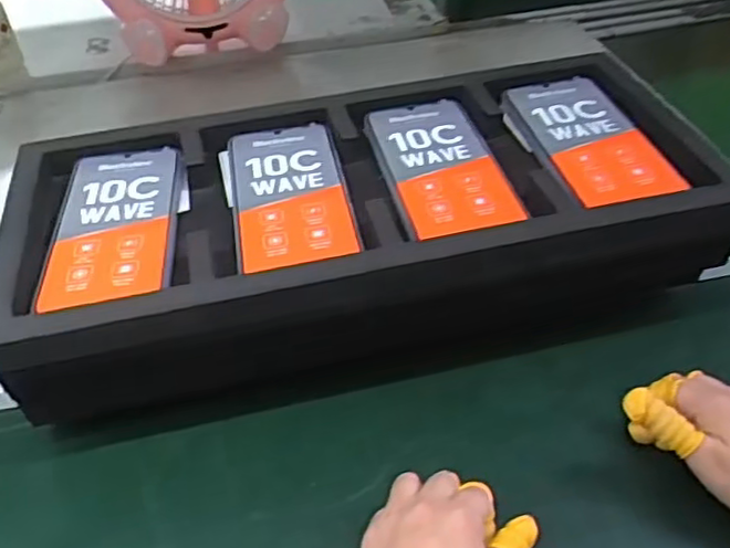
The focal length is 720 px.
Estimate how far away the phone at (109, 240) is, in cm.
48.9
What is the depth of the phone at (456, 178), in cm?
52.1
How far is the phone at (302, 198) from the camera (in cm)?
50.7
